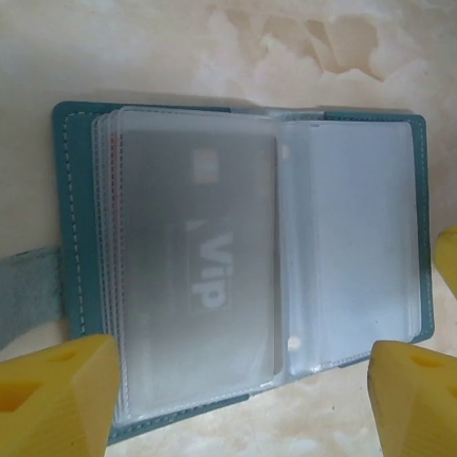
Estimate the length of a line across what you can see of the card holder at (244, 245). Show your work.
Actual size ≈ 9.8 cm
Edges: (238, 110), (250, 393)
Size in pixels = √((250 − 238)² + (393 − 110)²) = 283 px
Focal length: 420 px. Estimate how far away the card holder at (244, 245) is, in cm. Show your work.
Depth = focal length × actual size / size in pixels = 420 × 9.8 / 283 = 14.5 cm
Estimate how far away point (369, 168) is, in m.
0.17
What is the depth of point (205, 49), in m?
0.14
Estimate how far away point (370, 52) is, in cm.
18.3
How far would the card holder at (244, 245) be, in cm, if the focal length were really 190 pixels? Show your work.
Depth = focal length × actual size / size in pixels = 190 × 9.8 / 283 = 6.6 cm
